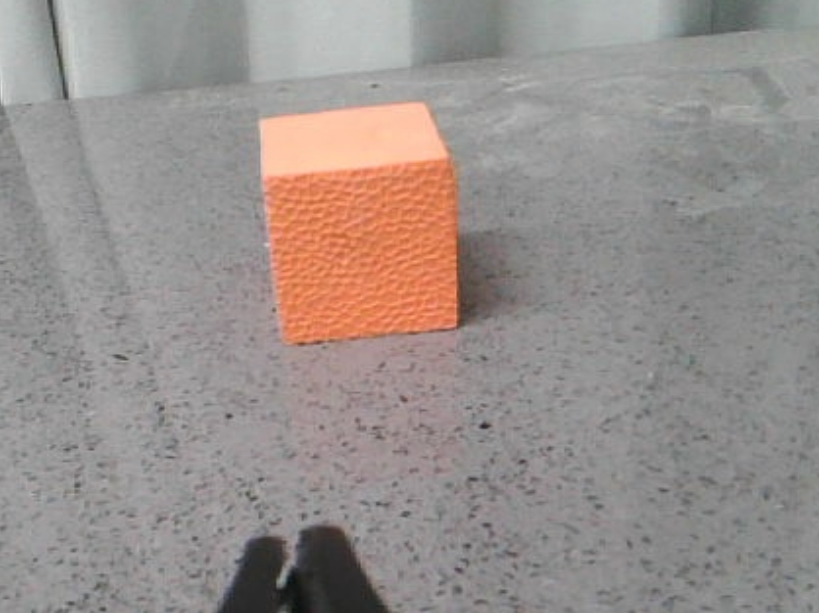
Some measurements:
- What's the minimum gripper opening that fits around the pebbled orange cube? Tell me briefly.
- My estimate is 5.9 centimeters.
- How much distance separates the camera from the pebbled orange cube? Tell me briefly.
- The depth is 29.9 centimeters.
